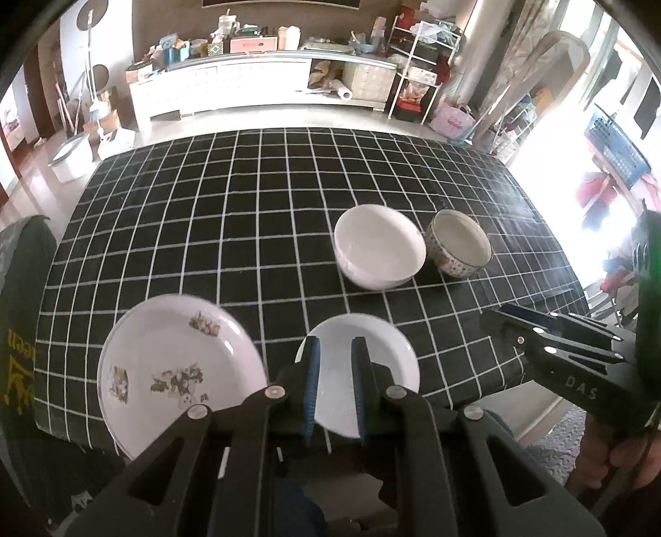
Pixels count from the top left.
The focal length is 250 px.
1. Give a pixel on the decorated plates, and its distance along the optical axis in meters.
(178,368), 0.210 m
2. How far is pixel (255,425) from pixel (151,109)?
1.906 m
